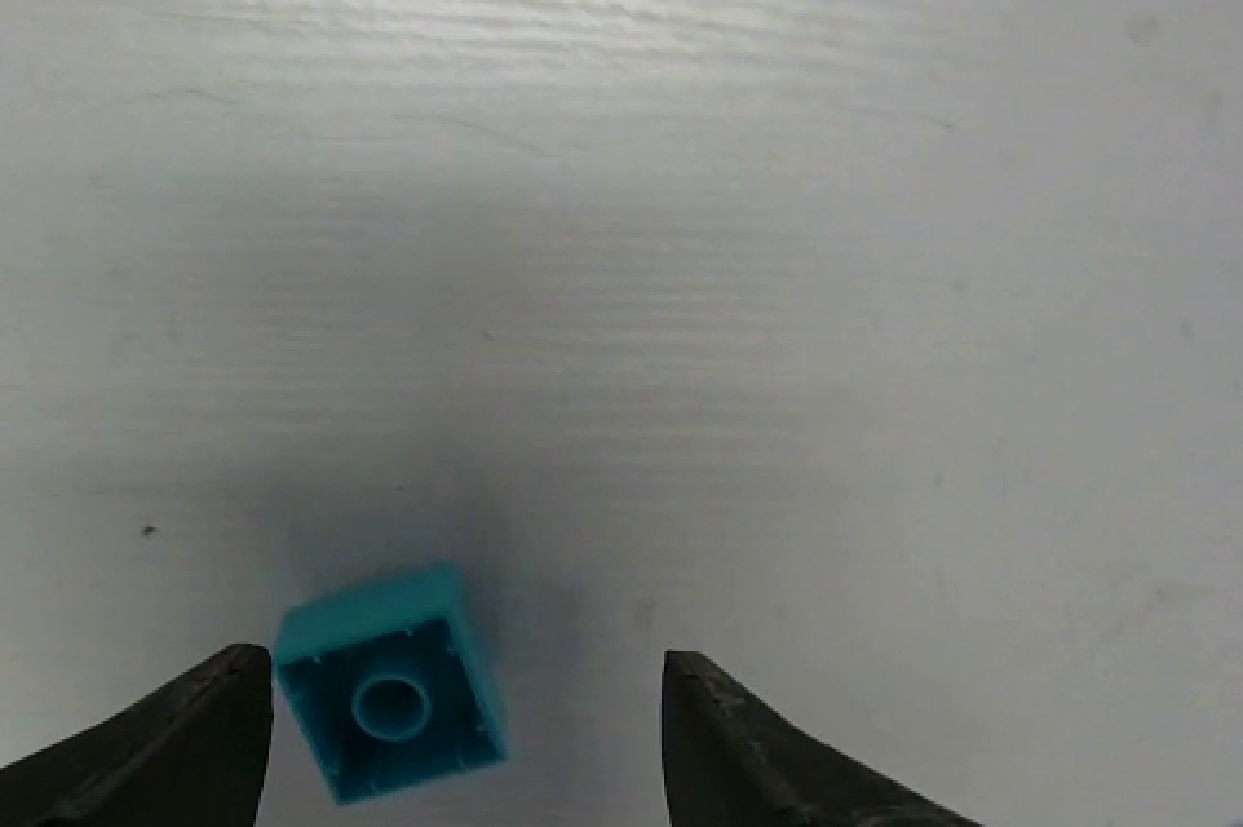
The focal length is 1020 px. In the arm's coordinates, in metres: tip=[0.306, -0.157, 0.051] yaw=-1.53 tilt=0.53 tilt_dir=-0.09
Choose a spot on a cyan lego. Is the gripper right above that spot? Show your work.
Cyan lego: pixel (394, 686)
Spot straight below the gripper: (456, 610)
Error right in the picture: about -0.012 m
Error up in the picture: about -0.016 m
Picture right, in the arm's axes = (cos(yaw), sin(yaw)) = (cos(-1.53), sin(-1.53)) = (0.041, -0.999)
Picture up, in the arm's axes = (-sin(yaw), cos(yaw)) = (0.999, 0.041)
Move = error right * picture right + error up * picture up = -0.012 * (0.041, -0.999) + (-0.016) * (0.999, 0.041) = (-0.016, 0.011) m
Target = tip + move = (0.306, -0.157) + (-0.016, 0.011) = (0.290, -0.146) m
Distance to move = sqrt((-0.016)^2 + 0.011^2) = 0.019 m
Lined up (within 0.02 m)? 0.019 < 0.02, so yes
